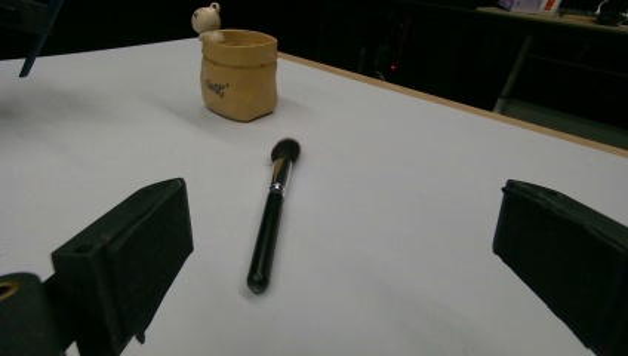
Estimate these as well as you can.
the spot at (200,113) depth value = 0.350 m.
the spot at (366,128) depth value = 0.348 m.
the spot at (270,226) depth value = 0.193 m.
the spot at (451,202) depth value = 0.246 m.
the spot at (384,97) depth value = 0.436 m.
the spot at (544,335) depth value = 0.157 m.
